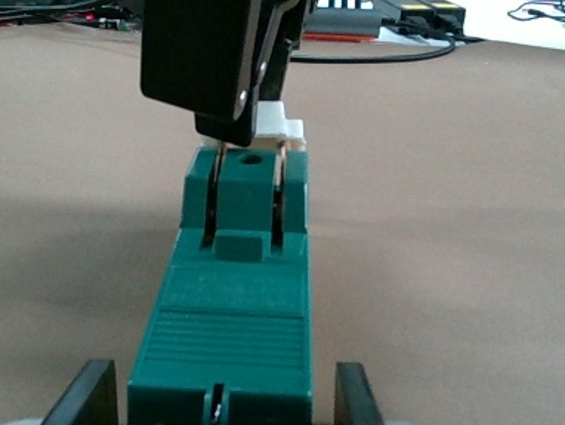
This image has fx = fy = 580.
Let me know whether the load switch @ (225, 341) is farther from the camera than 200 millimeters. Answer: No
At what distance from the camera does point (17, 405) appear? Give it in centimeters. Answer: 16.1
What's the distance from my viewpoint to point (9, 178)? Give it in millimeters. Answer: 289
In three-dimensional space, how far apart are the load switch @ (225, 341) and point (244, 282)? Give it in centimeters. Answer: 2.5
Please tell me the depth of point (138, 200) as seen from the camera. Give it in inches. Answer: 10.7
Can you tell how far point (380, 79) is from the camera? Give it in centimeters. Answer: 47.8
